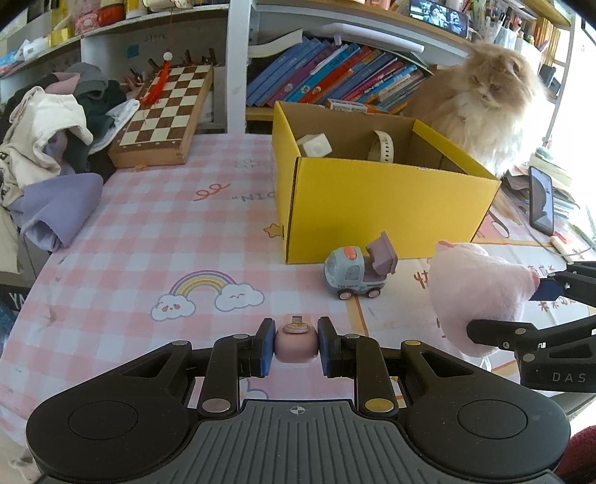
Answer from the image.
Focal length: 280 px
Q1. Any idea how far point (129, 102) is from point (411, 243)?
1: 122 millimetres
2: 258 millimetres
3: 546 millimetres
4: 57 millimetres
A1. 3

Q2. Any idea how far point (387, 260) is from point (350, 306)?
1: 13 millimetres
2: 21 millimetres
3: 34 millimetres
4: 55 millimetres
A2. 4

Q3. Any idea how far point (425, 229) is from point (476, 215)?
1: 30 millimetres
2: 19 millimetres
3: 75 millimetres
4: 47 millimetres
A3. 3

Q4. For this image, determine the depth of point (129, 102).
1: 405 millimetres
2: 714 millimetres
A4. 1

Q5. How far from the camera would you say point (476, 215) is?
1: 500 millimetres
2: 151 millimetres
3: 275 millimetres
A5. 3

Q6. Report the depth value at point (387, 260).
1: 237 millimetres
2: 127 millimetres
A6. 1

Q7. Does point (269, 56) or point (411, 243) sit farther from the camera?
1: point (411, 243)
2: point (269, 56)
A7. 2

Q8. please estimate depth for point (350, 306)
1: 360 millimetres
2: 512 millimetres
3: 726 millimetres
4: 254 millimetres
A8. 4

